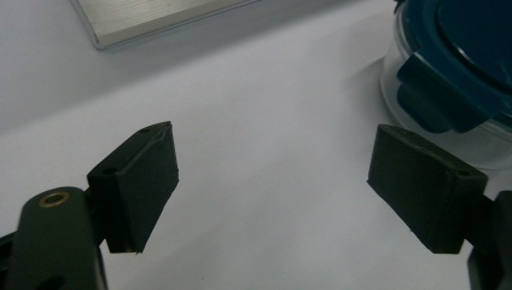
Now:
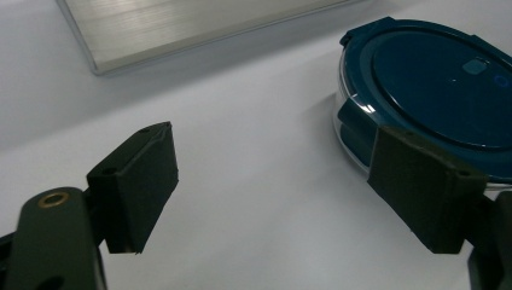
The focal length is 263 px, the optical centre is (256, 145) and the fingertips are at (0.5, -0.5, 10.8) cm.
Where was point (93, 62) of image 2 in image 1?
[94, 35]
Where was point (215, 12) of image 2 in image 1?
out of view
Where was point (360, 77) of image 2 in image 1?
[421, 30]
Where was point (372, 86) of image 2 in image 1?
[436, 39]
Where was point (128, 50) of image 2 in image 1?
[132, 21]
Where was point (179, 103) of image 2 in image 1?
[190, 79]
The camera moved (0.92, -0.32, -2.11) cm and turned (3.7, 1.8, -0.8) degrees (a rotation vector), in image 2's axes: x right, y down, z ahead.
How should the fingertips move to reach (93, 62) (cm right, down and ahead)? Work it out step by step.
Match in image 1: (94, 35)
Lens distortion: small
Corrected for the turn = (94, 35) rotated by (-3.7, -1.8, 0.8) degrees = (88, 50)
Disparity in y = 50 - 62 = -12 px
Pixels from centre = 50 - 145 = -95 px
Depth = (focal length · move down - pixels from centre · move ahead) / disparity = (263 · (-0.32) - (-95) · (-2.11)) / (-12) = (-84.16 - 200.45) / (-12) = -284.61 / (-12) = 23.7 cm
Right of the camera ≈ -14.8 cm
Down from the camera ≈ -7.6 cm
Offset = (right, down, depth) - fingertips = (-14.8, -7.6, 23.7) - (0.5, -0.5, 10.8) = (-15.3, -7.1, 12.9) cm
Would closing now pinch that exact spot? no
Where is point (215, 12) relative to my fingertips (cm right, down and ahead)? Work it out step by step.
Match in image 1: out of view, so can't triangulate
Depth by eye ≈ 29.0 cm
Right of the camera = (x - centre x) · depth / focal length = (215 - 256) · 29.0 / 263 = -4.5 cm
Down from the camera = (y - centre y) · depth / focal length = (12 - 145) · 29.0 / 263 = -14.7 cm
Offset = (right, down, depth) - fingertips = (-4.5, -14.7, 29.0) - (0.5, -0.5, 10.8) = (-5.0, -14.2, 18.2) cm
Would closing now pinch that exact spot? no
